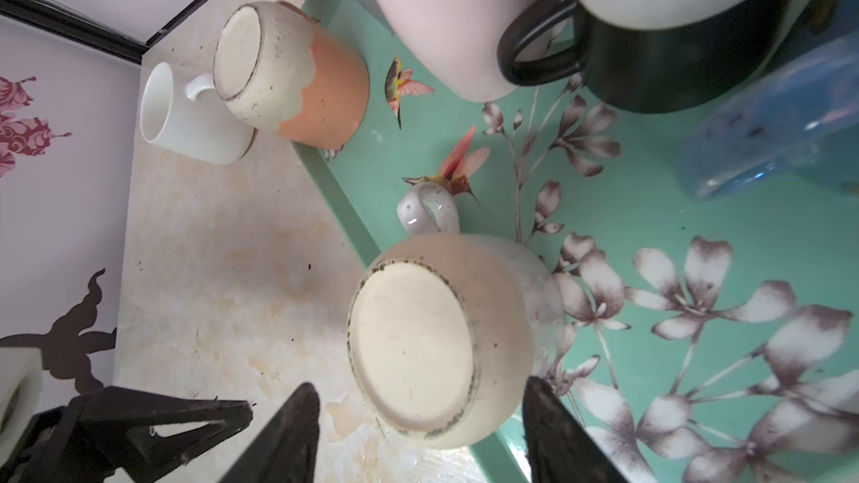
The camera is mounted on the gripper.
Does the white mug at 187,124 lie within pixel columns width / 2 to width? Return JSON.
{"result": "no"}
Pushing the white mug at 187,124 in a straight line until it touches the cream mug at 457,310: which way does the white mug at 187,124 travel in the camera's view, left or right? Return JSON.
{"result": "right"}
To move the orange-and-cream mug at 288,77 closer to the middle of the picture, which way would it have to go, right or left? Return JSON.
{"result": "right"}
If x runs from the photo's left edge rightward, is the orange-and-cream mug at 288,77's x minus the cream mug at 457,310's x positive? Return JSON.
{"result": "no"}
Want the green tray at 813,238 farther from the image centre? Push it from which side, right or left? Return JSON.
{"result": "left"}
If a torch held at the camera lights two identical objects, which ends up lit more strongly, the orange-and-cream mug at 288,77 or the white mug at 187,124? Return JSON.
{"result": "the orange-and-cream mug"}
